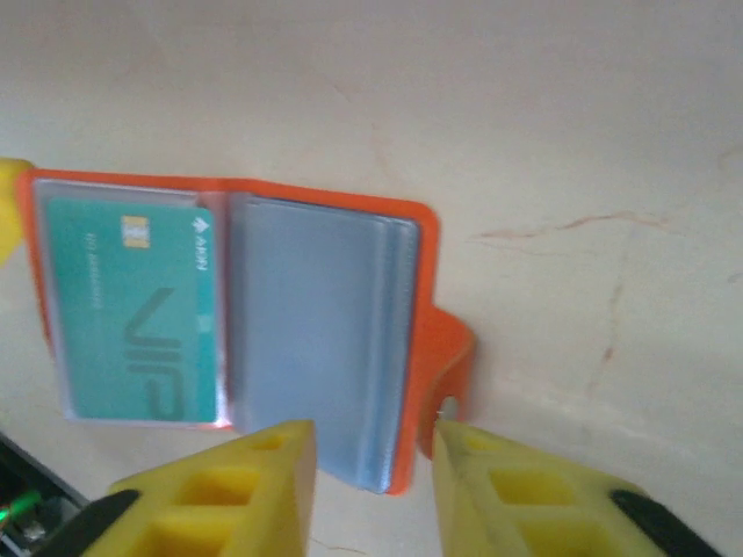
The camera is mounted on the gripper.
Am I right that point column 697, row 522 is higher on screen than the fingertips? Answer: No.
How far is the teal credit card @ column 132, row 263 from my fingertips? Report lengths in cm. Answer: Close to 11.2 cm.
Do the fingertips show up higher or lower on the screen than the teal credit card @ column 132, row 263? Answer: The fingertips are lower in the picture.
